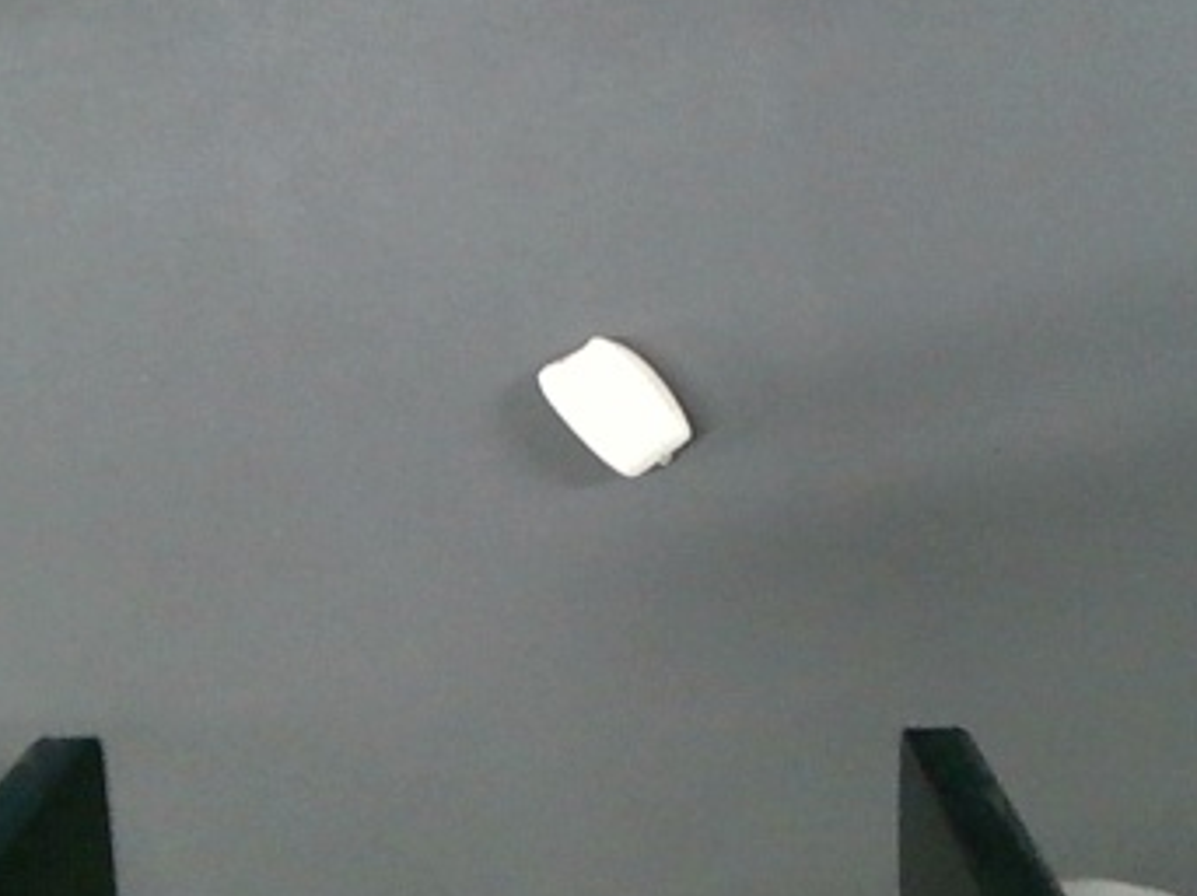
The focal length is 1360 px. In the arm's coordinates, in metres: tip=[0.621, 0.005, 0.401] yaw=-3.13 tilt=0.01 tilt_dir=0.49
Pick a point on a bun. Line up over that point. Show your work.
Bun: at (610, 404)
Spot straight below the gripper: (582, 371)
Error right in the picture ≈ 0.011 m
Error up in the picture ≈ -0.013 m
Picture right, in the arm's axes = (cos(yaw), sin(yaw)) = (cos(-3.13), sin(-3.13)) = (-1.000, -0.012)
Picture up, in the arm's axes = (-sin(yaw), cos(yaw)) = (0.012, -1.000)
Move = error right × picture right + error up × picture up = 0.011 × (-1.000, -0.012) + (-0.013) × (0.012, -1.000) = (-0.011, 0.013) m
New position = tip + move = (0.621, 0.005) + (-0.011, 0.013) = (0.610, 0.018) m
Distance to move = √((-0.011)² + 0.013²) = 0.017 m
Already lined up (within 0.02 m)? 0.017 < 0.02, so yes
